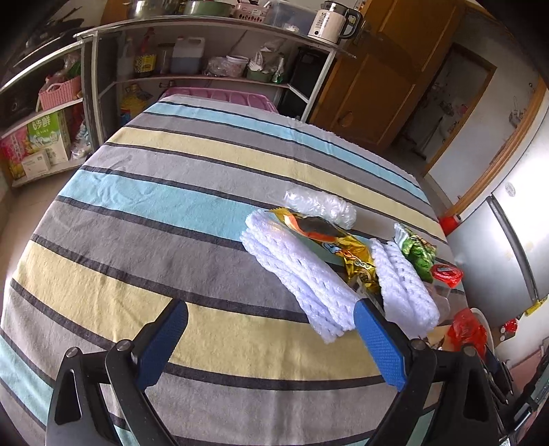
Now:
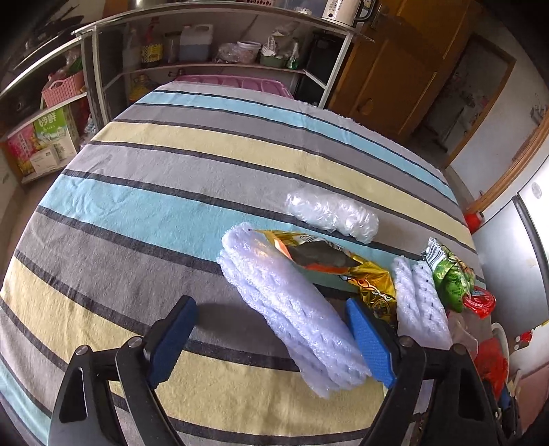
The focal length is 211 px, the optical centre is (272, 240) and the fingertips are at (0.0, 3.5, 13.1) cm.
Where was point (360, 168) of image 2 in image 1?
[341, 174]
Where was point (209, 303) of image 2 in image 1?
[232, 270]
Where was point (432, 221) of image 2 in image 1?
[404, 216]
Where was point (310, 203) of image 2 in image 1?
[303, 198]
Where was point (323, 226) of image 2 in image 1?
[314, 215]
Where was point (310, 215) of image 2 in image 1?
[304, 207]
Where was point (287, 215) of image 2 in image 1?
[285, 208]
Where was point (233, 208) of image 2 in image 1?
[244, 202]
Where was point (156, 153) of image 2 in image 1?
[173, 156]
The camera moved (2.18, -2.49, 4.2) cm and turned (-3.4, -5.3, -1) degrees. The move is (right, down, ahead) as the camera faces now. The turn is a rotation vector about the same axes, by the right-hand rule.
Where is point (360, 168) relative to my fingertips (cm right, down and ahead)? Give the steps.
In image 1: (341, 174)
Lens distortion: too large to triangulate
Estimated depth ≈ 23.1 cm
Right of the camera ≈ 10.8 cm
Down from the camera ≈ -8.7 cm
From the fingertips = (right, down, depth) - fingertips = (10.8, -8.7, 23.1) - (0.0, 3.5, 13.1) = (10.8, -12.2, 10.0) cm
If I closed now, would that point be between the fingertips? no
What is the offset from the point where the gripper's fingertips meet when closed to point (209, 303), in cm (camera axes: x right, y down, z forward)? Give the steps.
In image 1: (232, 270)
Lens distortion: small
With the camera's turn undone = (232, 270) rotated by (3.4, 5.3, 1) degrees = (252, 256)
Parallax in y = 256 - 303 = -47 px
Pixels from centre = 256 - 240 = 16 px
Depth = (focal length × move down - pixels from centre × move ahead) / parallax = (211 × (-2.49) - 16 × 4.2) / (-47) = (-525.39 - 67.2) / (-47) = -592.59 / (-47) = 12.6 cm
Right of the camera ≈ -4.0 cm
Down from the camera ≈ 4.0 cm
From the fingertips = (right, down, depth) - fingertips = (-4.0, 4.0, 12.6) - (0.0, 3.5, 13.1) = (-4.0, 0.5, -0.5) cm
If I closed now, would that point be between the fingertips? maybe
